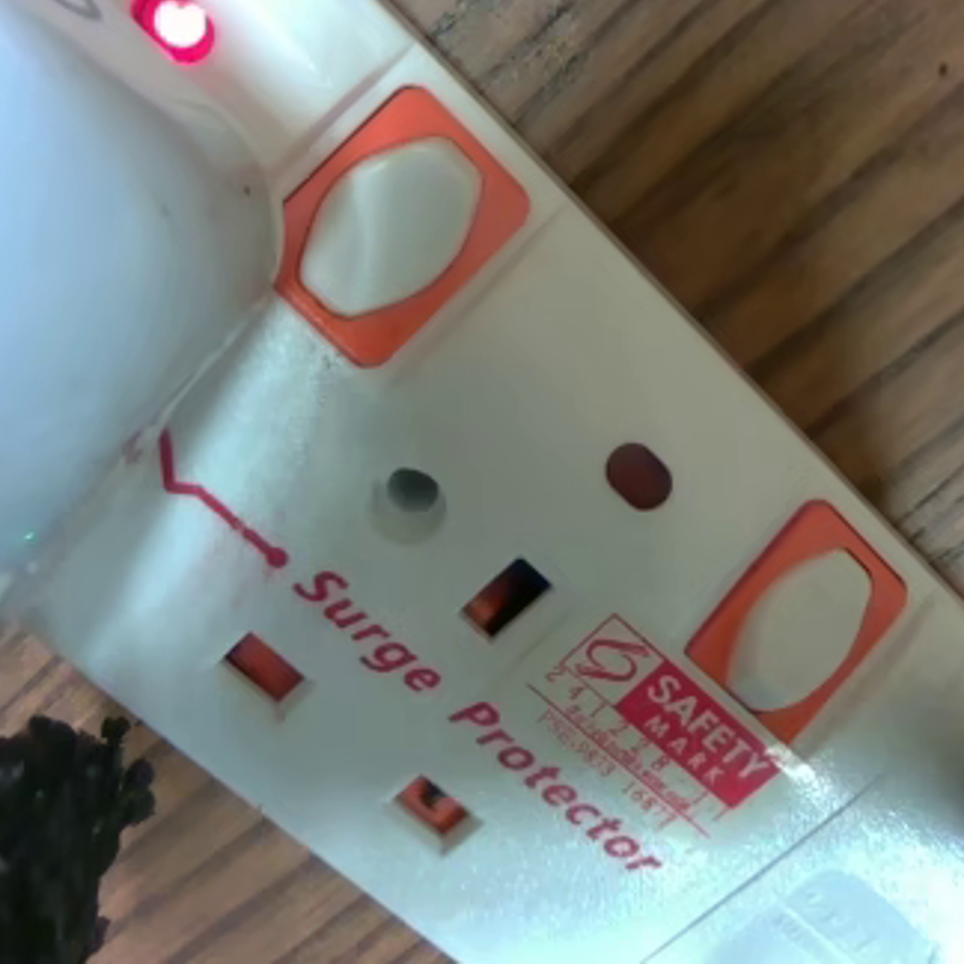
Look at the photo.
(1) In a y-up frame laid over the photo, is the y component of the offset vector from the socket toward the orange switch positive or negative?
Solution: positive
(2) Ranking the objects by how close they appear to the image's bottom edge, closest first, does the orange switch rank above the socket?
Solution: no
